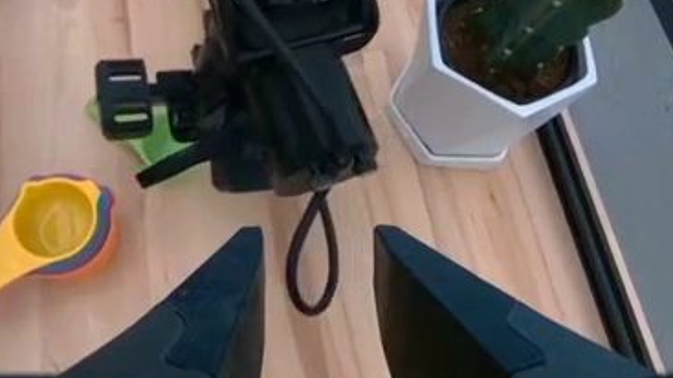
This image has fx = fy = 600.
Question: What distance is the spot at pixel column 563, row 0 from the camera at (inches)?
Answer: 15.5

Question: What's the distance to the spot at pixel column 26, row 54 from the camera position (inches)?
Answer: 21.5

Question: Estimate, in the real 3D scene, the distance from the spot at pixel column 474, row 125 to the spot at pixel column 274, row 353. [inches]
Answer: 9.9

Question: Which is the far one, the spot at pixel column 274, row 353 or the spot at pixel column 129, row 8?
Answer: spot at pixel column 129, row 8

Question: Tell me the distance between the spot at pixel column 129, row 8 and the spot at pixel column 257, row 100. [inches]
Answer: 13.8

Question: Give me the depth of the spot at pixel column 132, row 26. [inches]
Answer: 22.7

